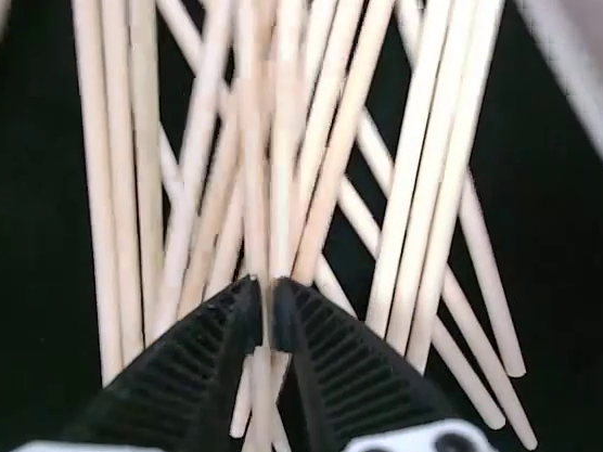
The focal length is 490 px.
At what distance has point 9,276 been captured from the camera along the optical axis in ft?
0.43

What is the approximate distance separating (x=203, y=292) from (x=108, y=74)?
61 mm

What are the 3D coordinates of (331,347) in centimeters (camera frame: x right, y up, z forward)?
(0.6, -2.6, 10.4)

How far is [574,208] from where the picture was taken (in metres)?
0.13

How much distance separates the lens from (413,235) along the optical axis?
0.13 meters

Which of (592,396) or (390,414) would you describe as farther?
(592,396)

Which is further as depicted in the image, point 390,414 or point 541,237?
point 541,237

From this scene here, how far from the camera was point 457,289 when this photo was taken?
135mm

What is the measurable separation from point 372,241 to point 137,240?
0.205 ft

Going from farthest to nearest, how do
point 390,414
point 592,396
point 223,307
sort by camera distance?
point 592,396 → point 223,307 → point 390,414

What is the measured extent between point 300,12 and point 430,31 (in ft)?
0.10

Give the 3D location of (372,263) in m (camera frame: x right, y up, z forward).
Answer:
(0.019, -0.010, 0.134)

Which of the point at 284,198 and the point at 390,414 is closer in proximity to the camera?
the point at 390,414

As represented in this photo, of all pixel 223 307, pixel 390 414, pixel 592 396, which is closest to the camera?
pixel 390 414

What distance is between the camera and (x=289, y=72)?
120 millimetres

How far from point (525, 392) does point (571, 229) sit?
0.163 ft

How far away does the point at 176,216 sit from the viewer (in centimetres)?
12.8

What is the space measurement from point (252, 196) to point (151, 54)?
0.04 m

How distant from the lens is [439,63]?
0.12 m

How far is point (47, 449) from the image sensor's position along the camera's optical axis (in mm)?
75

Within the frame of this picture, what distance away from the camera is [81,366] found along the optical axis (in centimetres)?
13.7

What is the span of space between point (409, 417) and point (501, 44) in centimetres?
9.1

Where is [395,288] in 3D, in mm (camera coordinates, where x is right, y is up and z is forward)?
(26, -17, 135)
